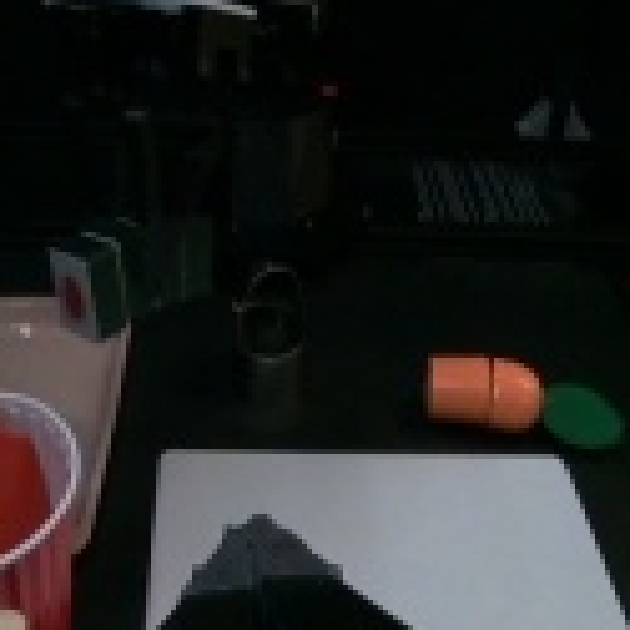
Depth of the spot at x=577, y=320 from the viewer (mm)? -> I'd say 664 millimeters.
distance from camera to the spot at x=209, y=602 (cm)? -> Approximately 11.1 centimeters.
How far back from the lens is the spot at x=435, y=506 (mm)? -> That's 494 millimeters.
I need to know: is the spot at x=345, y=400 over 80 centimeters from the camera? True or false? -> false
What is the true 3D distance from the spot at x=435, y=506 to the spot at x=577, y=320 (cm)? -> ~23.5 centimeters
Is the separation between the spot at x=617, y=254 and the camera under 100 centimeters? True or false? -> true
